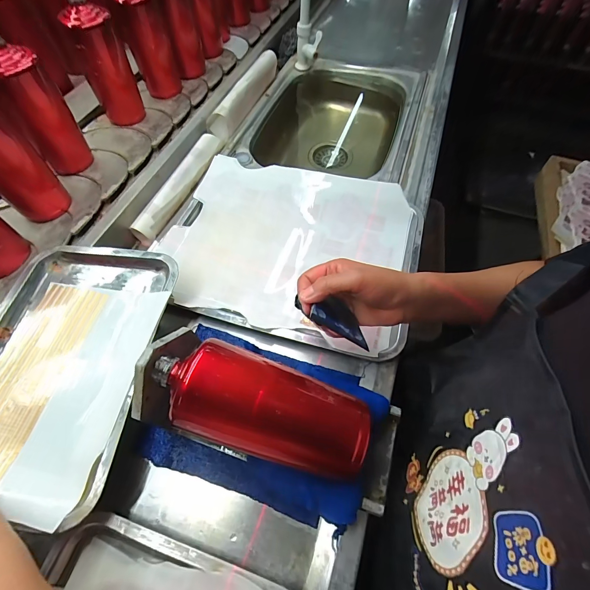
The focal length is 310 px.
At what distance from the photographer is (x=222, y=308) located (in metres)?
0.43

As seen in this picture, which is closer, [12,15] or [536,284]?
[536,284]

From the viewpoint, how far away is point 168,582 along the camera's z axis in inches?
11.45

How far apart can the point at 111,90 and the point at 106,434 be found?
0.63 meters

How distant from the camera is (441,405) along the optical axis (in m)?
0.32

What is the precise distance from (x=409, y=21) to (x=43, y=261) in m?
1.34

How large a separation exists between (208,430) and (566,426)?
9.85 inches

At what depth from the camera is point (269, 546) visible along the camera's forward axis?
30.6 cm

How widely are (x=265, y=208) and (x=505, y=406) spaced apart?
1.427ft

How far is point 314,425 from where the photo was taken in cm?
27.7

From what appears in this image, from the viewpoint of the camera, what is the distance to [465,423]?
27.1 cm

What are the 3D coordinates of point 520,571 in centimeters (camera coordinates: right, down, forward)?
(12.8, 15.7, 17.8)

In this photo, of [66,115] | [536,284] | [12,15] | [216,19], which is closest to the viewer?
[536,284]

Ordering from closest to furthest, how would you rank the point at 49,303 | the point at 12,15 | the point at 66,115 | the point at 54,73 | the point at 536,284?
the point at 536,284, the point at 49,303, the point at 66,115, the point at 12,15, the point at 54,73

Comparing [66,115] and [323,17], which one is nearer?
[66,115]

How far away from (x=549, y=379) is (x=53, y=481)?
0.42 meters

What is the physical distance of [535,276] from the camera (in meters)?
0.27

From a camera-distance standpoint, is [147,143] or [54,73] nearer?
[147,143]

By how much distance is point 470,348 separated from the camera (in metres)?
0.33

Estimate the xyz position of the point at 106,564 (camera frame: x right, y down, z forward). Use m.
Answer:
(-0.179, 0.256, 0.298)

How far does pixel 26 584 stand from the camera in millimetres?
209

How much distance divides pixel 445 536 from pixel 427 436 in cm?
9.3

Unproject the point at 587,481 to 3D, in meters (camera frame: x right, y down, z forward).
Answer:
(0.154, 0.098, 0.164)
